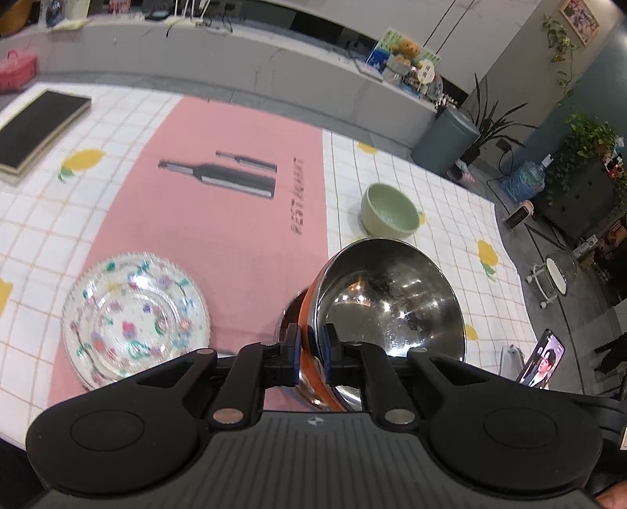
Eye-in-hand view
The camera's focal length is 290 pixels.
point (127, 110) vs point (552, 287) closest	point (127, 110)
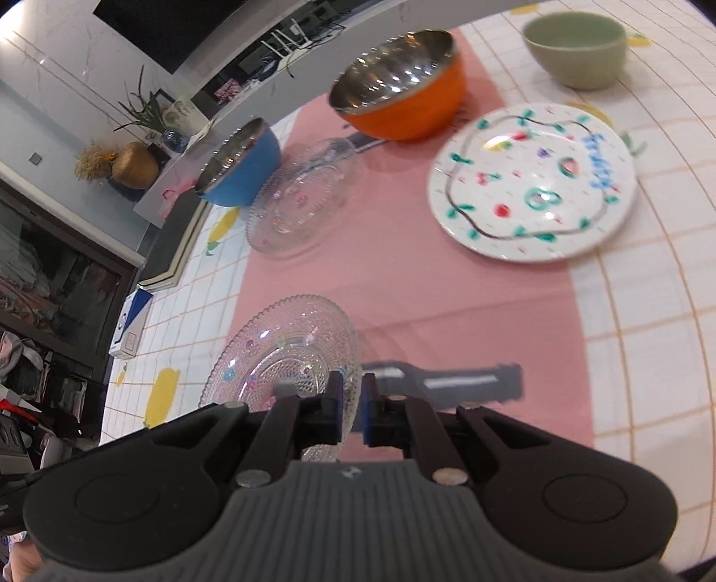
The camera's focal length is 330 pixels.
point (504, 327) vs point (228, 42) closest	point (504, 327)
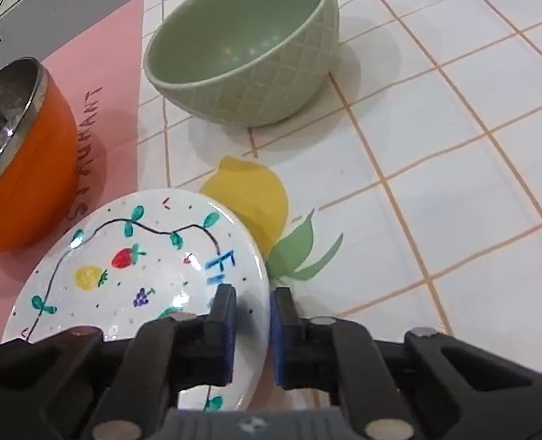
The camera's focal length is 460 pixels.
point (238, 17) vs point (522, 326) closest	point (522, 326)
